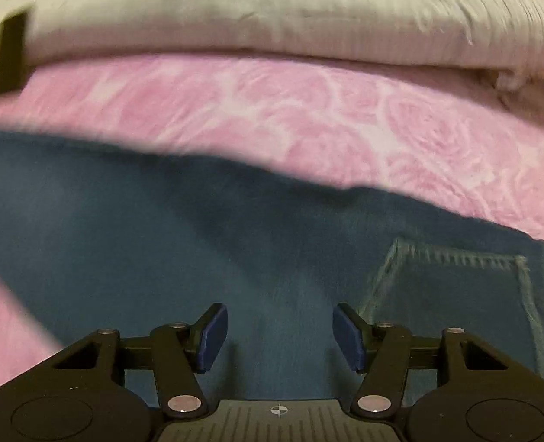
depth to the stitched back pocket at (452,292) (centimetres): 24.4
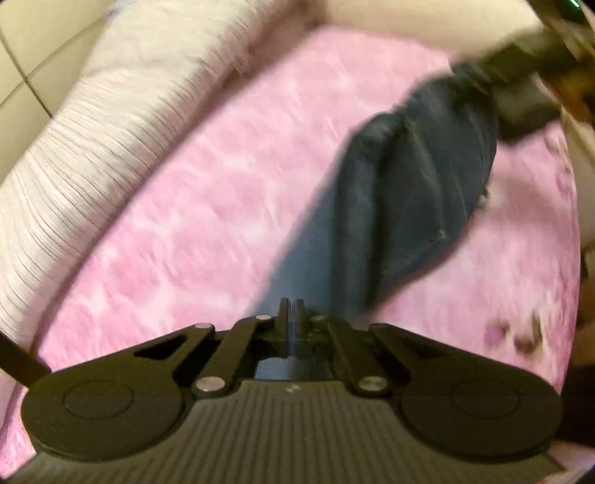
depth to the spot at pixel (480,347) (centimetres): 27.8
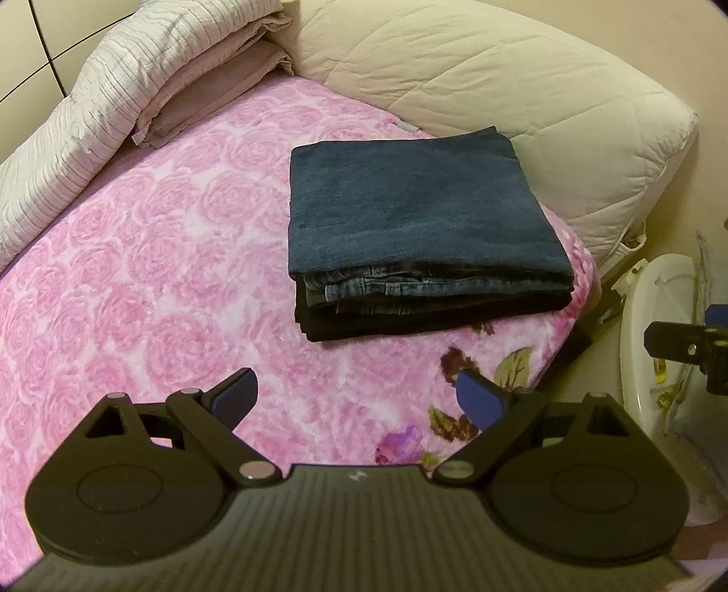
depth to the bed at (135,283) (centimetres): 43.5
